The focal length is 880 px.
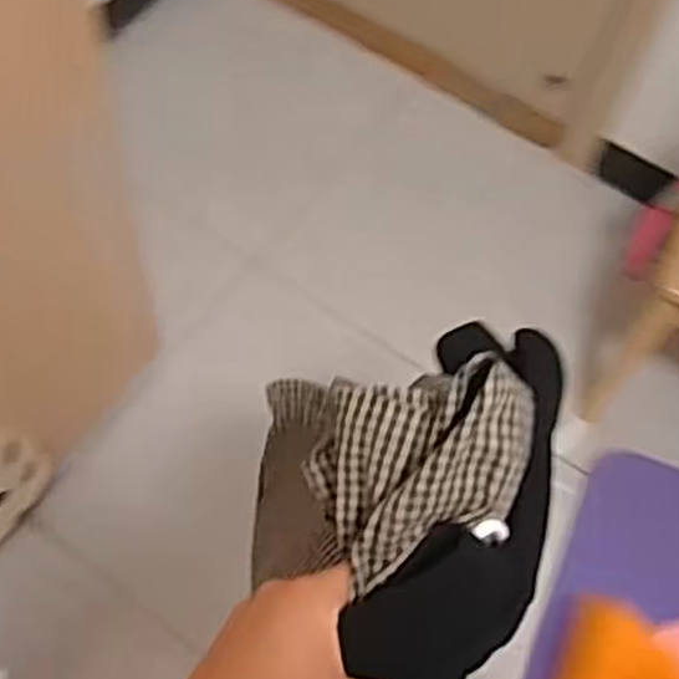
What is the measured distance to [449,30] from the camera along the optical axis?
5.577ft

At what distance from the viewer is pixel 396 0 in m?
1.74

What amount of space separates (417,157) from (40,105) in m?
0.91

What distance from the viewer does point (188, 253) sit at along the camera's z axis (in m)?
1.59

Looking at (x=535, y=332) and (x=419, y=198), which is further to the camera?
(x=419, y=198)

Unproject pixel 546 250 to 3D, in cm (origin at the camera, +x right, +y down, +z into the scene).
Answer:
(36.7, -15.9, 156.6)

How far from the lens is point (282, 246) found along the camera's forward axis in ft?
5.34

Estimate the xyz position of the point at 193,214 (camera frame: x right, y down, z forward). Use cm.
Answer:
(-26.7, -22.9, 160.2)

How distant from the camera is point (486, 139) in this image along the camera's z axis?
164.9 centimetres

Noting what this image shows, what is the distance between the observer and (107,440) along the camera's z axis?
1.48 metres

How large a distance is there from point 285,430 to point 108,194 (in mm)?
569

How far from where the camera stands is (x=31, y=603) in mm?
1401

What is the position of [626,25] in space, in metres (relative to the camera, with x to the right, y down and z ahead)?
(0.474, -0.520, 1.449)

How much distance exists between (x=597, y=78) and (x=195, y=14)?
0.78 metres

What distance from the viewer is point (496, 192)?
1.61 metres

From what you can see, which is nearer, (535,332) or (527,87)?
(535,332)

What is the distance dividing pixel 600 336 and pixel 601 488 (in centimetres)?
26.3

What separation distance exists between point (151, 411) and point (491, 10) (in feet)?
3.13

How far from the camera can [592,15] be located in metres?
1.48

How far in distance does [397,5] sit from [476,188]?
42.6 cm
